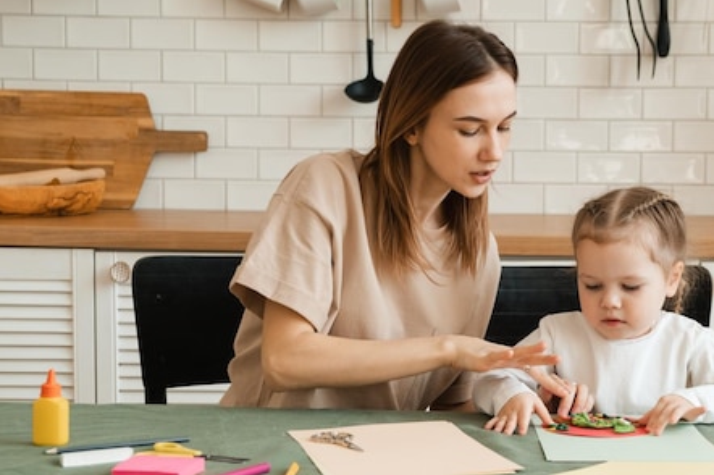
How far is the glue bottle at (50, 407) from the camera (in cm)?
161.8
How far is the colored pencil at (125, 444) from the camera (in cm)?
159.5
